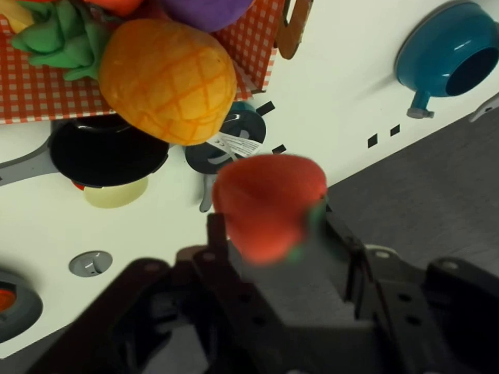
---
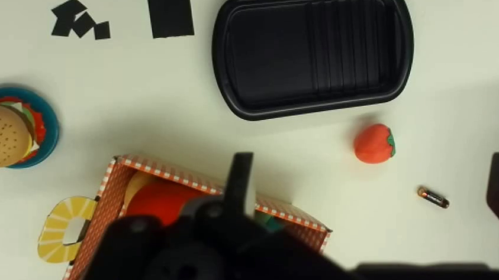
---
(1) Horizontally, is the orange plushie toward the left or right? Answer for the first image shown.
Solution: left
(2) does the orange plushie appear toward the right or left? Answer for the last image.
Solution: right
